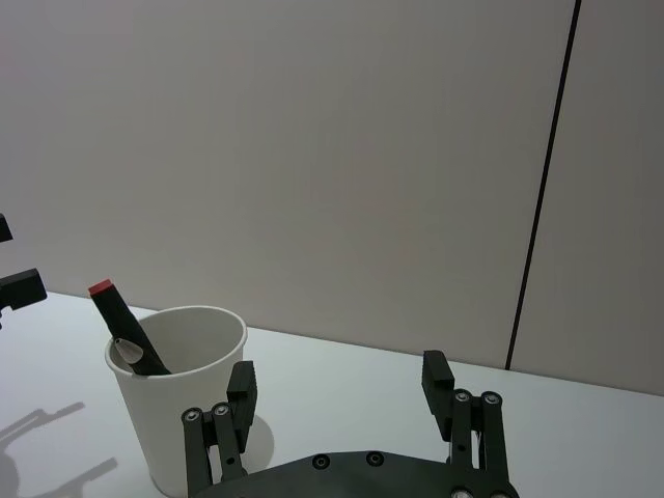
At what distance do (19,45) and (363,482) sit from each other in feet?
1.88

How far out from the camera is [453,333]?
43.4 centimetres

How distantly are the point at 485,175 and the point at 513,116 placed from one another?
5.5cm

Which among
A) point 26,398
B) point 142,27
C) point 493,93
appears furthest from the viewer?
point 142,27

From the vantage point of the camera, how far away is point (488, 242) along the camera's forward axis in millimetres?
392

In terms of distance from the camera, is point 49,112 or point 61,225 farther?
point 61,225

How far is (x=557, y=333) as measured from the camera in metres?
0.40

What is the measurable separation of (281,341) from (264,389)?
0.273 feet

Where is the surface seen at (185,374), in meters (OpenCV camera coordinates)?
(-0.086, 0.074, 0.241)

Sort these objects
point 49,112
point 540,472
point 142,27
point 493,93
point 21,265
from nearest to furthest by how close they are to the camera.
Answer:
point 540,472 → point 493,93 → point 142,27 → point 49,112 → point 21,265

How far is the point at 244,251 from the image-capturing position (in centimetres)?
47.2

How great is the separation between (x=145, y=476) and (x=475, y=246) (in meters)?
0.34

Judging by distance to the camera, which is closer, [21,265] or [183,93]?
[183,93]

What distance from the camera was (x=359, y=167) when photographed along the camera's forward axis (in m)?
0.40

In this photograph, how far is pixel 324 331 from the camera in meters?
0.48

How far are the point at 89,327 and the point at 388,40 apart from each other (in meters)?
0.46

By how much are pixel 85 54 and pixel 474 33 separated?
398 millimetres

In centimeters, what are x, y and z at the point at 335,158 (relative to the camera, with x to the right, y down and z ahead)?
(0.6, -9.0, 40.6)

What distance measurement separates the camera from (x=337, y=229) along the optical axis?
431 millimetres

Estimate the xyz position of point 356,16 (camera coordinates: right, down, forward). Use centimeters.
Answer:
(2.3, -20.5, 35.6)

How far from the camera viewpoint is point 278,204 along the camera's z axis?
440mm

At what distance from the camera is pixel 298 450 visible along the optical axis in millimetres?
332

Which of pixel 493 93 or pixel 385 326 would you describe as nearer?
pixel 493 93
